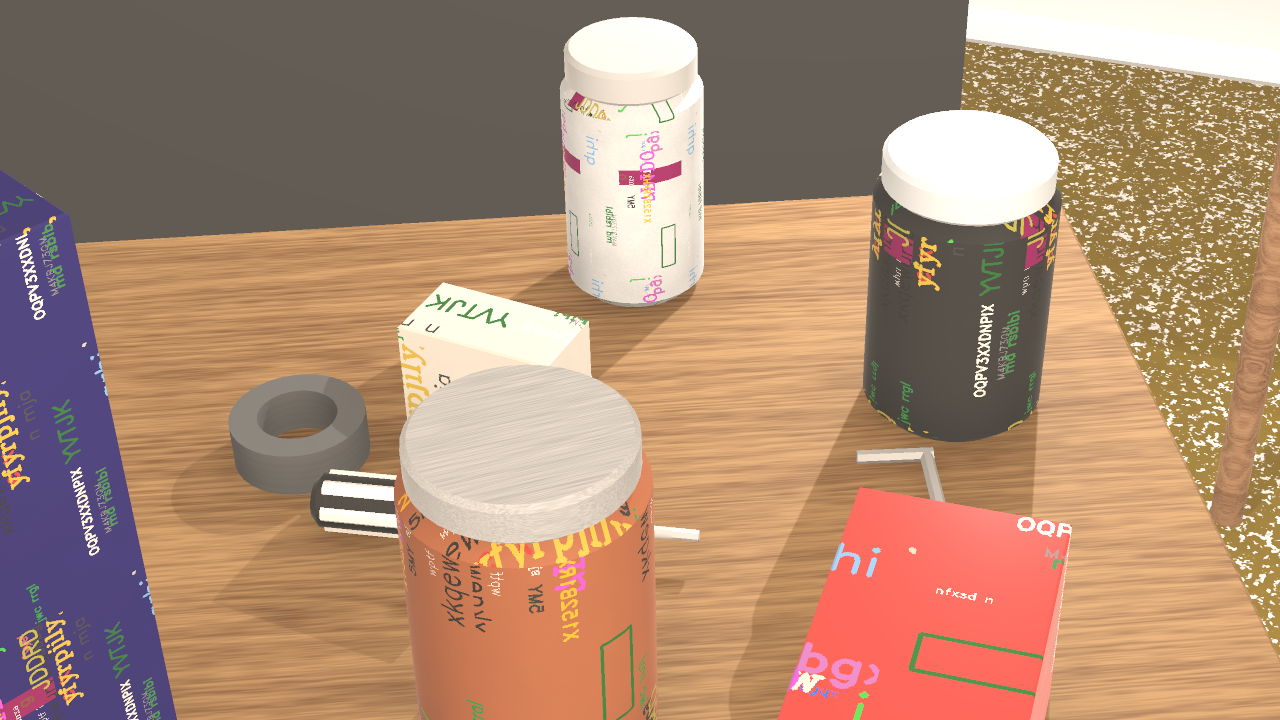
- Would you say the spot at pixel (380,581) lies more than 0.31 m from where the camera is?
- Yes
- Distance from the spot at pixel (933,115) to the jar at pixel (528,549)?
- 0.288 m
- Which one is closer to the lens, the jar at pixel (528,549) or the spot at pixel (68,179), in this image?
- The jar at pixel (528,549)
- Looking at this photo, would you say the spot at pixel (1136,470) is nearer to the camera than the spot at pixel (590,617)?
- No
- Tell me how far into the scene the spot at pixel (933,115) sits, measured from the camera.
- 0.799 m
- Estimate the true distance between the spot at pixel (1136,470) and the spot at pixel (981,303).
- 0.097 m
